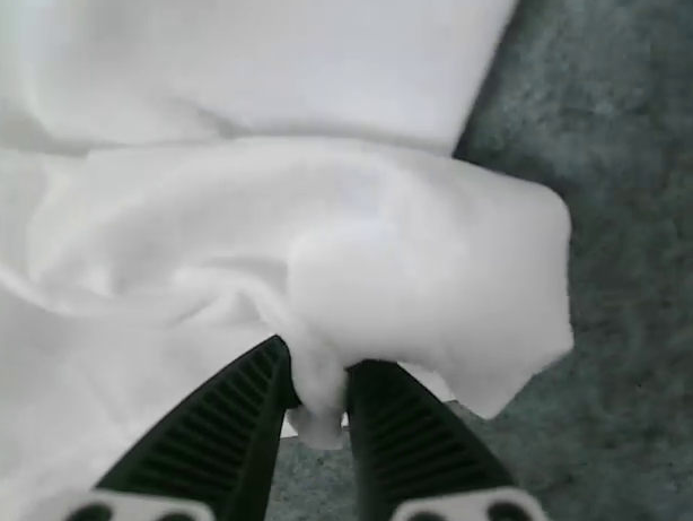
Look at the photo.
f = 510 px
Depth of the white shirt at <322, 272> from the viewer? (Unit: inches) 4.8 inches
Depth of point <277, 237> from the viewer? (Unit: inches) 4.8 inches
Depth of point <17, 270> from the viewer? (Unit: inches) 5.0 inches
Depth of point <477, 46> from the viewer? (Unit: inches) 4.3 inches
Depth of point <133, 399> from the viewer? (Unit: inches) 5.8 inches
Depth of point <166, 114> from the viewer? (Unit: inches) 4.5 inches
